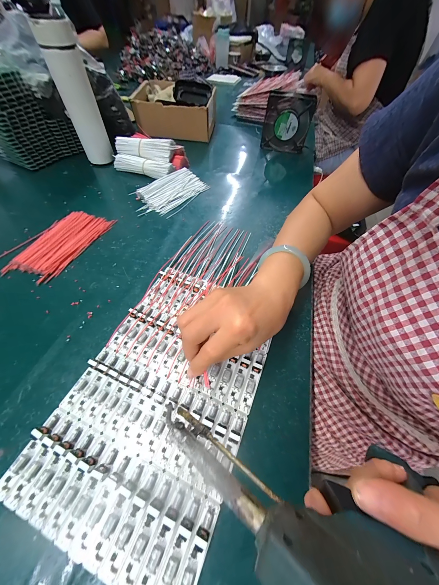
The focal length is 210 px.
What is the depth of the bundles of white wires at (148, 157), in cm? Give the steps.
Endpoints: (115, 142), (183, 149)
Actual span ≈ 16.6 cm
Apparent span = √((183 − 115)² + (149 − 142)²) = 68 px
Distance = focal length × actual span / apparent span = 210 × 16.6 / 68 = 51.3 cm
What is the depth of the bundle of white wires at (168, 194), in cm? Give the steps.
Endpoints: (139, 209), (202, 181)
Actual span ≈ 15.4 cm
Apparent span = √((202 − 139)² + (209 − 181)²) = 69 px
Distance = focal length × actual span / apparent span = 210 × 15.4 / 69 = 46.9 cm
